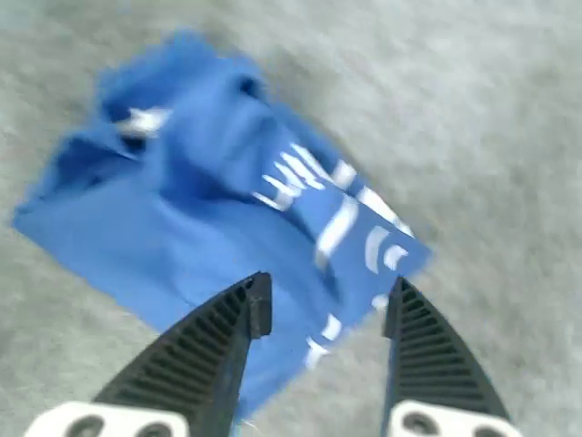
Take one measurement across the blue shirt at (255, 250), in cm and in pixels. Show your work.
Physical span ≈ 15.9 cm
Endpoints: (95, 111), (348, 331)
Apparent span = √((348 − 95)² + (331 − 111)²) = 335 px
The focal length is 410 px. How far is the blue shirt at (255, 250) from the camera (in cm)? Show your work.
Depth = focal length × physical span / apparent span = 410 × 15.9 / 335 = 19.5 cm
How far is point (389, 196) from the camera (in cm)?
20.5
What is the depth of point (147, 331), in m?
0.224
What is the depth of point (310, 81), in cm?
18.6
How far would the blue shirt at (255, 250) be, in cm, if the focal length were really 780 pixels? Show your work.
Depth = focal length × physical span / apparent span = 780 × 15.9 / 335 = 37.0 cm
